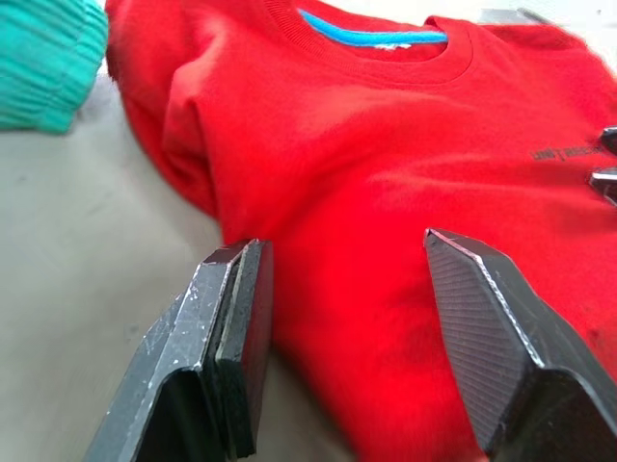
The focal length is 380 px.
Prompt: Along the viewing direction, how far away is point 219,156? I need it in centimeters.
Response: 9.7 cm.

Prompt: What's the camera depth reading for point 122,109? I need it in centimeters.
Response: 12.6 cm.

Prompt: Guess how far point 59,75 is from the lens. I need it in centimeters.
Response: 10.0 cm.

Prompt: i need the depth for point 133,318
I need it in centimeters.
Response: 9.3 cm.

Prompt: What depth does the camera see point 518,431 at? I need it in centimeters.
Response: 6.0 cm.

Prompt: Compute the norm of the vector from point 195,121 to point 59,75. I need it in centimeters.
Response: 3.8 cm.

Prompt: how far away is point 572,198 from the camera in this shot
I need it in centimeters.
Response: 14.4 cm.

